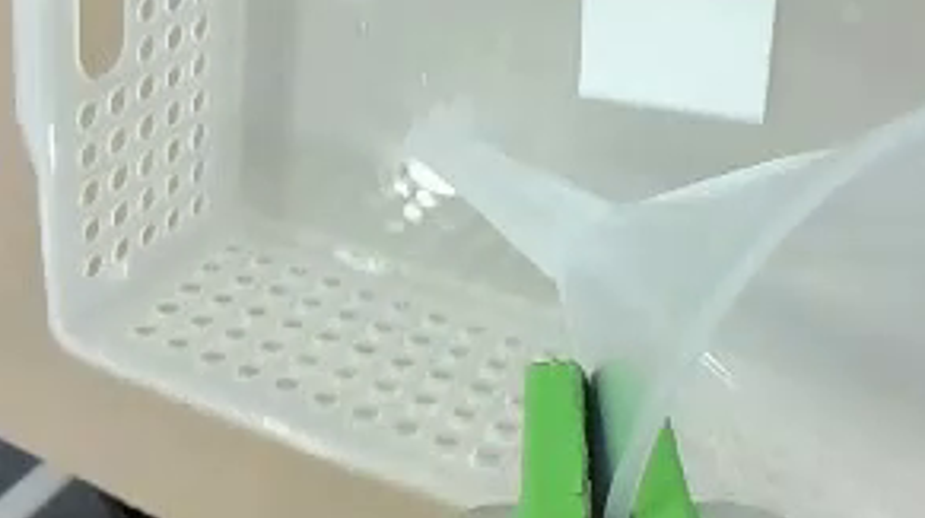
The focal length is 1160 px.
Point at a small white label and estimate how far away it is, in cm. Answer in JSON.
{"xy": [681, 46], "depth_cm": 29.8}
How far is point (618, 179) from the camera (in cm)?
31.7
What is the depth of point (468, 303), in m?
0.35
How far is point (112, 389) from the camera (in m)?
0.42
